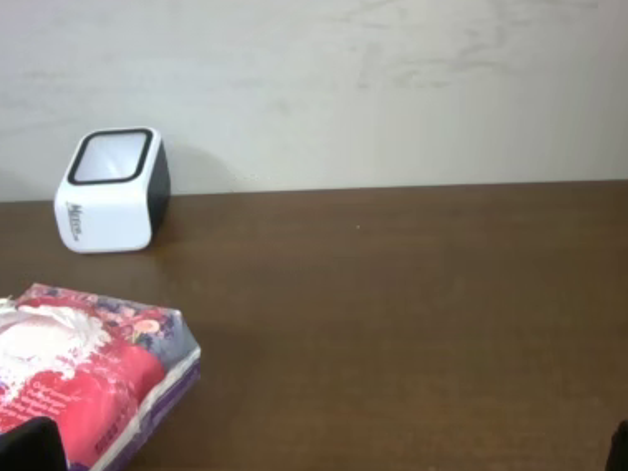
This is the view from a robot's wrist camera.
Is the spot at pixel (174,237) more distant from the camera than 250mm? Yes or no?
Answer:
yes
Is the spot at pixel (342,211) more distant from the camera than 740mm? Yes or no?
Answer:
no
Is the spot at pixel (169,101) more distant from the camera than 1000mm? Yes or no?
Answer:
no
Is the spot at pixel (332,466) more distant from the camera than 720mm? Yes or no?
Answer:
no
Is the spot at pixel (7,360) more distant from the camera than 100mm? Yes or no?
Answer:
yes
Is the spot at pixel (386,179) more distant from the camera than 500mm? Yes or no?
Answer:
yes
